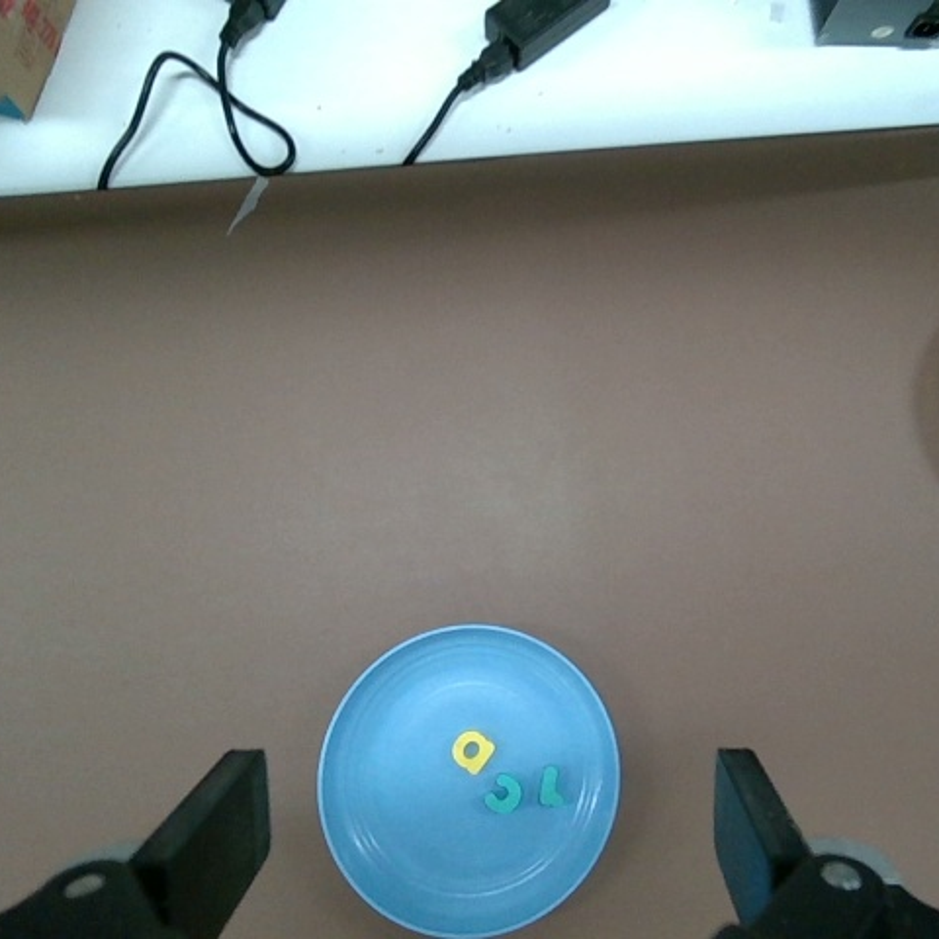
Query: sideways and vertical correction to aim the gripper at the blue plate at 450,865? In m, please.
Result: Left by 0.051 m, then down by 0.224 m
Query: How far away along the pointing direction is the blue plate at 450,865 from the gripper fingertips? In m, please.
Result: Roughly 0.318 m
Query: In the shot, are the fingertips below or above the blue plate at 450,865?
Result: Above
